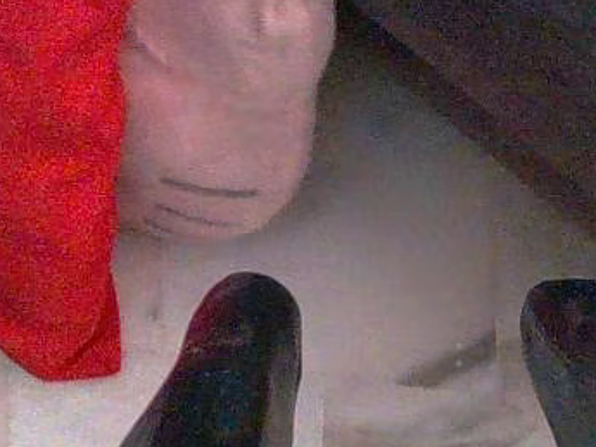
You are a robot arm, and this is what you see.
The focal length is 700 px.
distance the pink pillow seen at (221, 64) to point (579, 432) ... 372 millimeters.
farther from lens, point (144, 446) or point (263, 126) ... Point (263, 126).
the pink pillow seen at (221, 64) z-depth ... 424 millimeters.
